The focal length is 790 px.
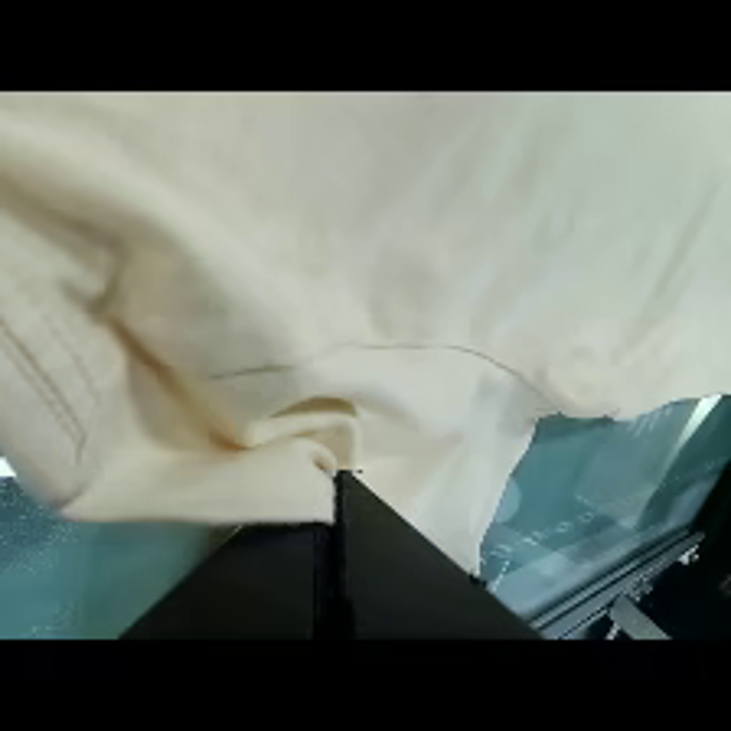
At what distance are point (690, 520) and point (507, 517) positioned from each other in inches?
16.56

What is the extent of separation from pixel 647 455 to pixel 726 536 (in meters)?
0.304

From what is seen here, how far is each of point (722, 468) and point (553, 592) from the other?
303 mm

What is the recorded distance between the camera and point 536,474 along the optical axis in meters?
0.355

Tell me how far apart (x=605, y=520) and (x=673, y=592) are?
23.9 centimetres

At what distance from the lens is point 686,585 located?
0.679 m

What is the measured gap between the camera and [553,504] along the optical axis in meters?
0.393

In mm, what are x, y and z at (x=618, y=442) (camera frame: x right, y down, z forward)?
(151, 35, 425)

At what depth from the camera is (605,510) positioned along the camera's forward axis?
47.2 cm

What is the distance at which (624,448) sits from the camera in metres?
0.438

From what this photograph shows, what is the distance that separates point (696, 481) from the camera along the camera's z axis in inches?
24.89

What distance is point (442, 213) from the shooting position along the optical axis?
207 millimetres

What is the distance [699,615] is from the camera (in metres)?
0.652

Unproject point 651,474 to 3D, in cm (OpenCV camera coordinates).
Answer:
(20.3, 6.3, 51.2)

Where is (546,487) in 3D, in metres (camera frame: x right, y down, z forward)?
(0.098, 0.052, 0.374)

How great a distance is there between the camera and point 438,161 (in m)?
0.196

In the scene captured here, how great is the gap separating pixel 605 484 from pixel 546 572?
0.060 meters
